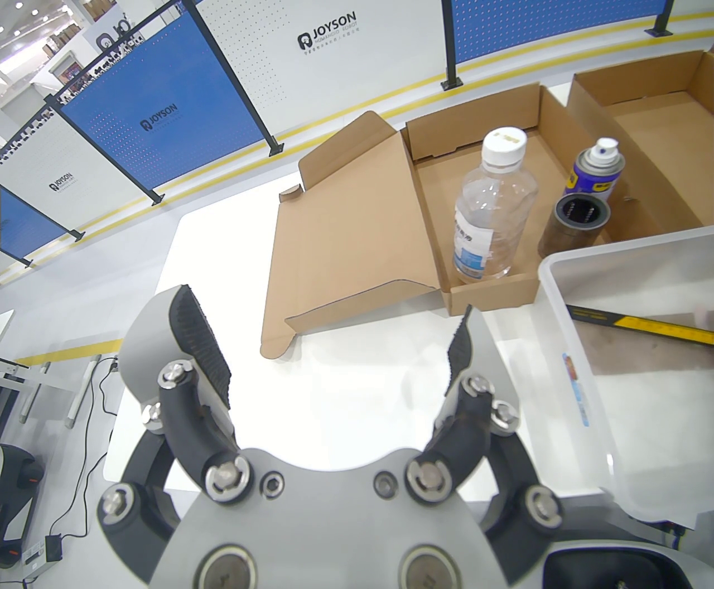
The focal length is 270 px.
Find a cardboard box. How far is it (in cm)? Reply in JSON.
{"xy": [365, 240], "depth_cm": 37.9}
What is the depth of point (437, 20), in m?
1.616
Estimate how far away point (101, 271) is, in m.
2.377
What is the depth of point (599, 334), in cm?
26.4
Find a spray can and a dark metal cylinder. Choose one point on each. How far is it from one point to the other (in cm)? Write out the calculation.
Spray can: pixel (598, 166), depth ≈ 24.8 cm
Dark metal cylinder: pixel (578, 217), depth ≈ 27.2 cm
Gap in the image plane ≈ 4.6 cm
Depth gap = 27.2 - 24.8 = 2.4 cm
Straight-line distance = √(gap in the image plane² + depth gap²) = √(4.6² + 2.4²) = 5.2 cm
